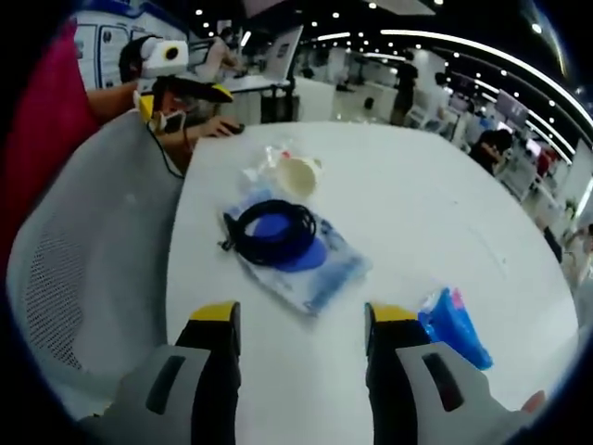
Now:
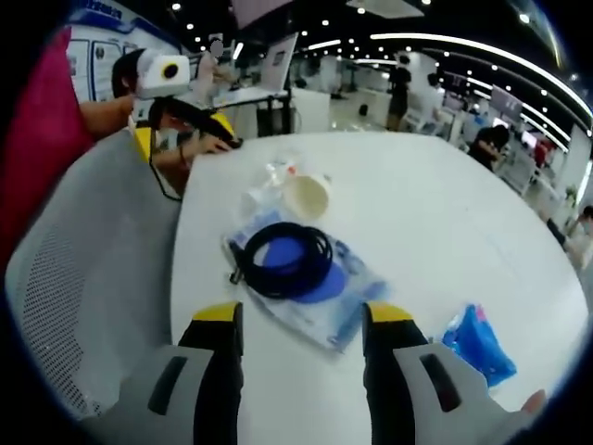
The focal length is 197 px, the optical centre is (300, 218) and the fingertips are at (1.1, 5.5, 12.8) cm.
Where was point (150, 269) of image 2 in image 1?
[151, 237]
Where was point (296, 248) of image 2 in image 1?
[284, 223]
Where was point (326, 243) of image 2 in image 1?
[311, 219]
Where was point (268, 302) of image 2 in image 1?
[254, 268]
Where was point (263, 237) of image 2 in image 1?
[255, 212]
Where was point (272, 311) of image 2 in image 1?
[257, 276]
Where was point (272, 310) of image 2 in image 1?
[258, 275]
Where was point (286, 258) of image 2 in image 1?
[274, 231]
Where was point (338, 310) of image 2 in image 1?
[316, 279]
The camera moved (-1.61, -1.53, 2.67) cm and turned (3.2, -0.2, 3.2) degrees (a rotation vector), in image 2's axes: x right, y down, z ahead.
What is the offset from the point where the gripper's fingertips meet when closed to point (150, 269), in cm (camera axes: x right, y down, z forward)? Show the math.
Same point in image 1: (151, 237)
Lens distortion: too large to triangulate
Depth by eye ≈ 20.1 cm
Right of the camera ≈ -20.1 cm
Down from the camera ≈ 6.8 cm
Offset = (right, down, depth) - fingertips = (-20.1, 6.8, 20.1) - (1.1, 5.5, 12.8) = (-21.2, 1.3, 7.3) cm
Between the fingers? no
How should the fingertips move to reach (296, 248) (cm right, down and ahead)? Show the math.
Same point in image 1: (284, 223)
Lens distortion: too large to triangulate
Depth by eye ≈ 24.6 cm
Right of the camera = (x - centre x) * depth / focal length = (296 - 300) * 24.6 / 197 = -0.5 cm
Down from the camera = (y - centre y) * depth / focal length = (248 - 218) * 24.6 / 197 = 3.7 cm
Offset = (right, down, depth) - fingertips = (-0.5, 3.7, 24.6) - (1.1, 5.5, 12.8) = (-1.6, -1.8, 11.8) cm
Between the fingers? no
